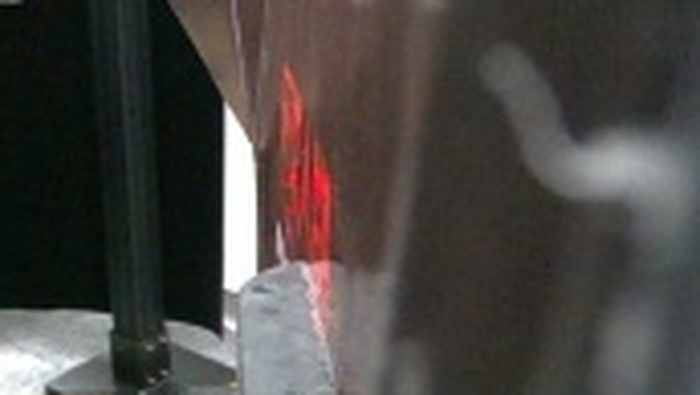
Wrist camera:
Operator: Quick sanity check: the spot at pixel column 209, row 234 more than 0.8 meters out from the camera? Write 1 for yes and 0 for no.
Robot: 1
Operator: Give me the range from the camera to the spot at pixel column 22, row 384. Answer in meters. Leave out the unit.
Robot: 1.82
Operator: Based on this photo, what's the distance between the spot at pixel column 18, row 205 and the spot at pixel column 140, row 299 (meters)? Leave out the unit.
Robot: 0.31
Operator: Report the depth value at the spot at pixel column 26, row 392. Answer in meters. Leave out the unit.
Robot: 1.79
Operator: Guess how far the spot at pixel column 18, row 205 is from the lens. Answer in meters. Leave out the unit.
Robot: 1.70
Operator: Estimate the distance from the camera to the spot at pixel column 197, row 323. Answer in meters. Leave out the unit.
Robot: 1.78
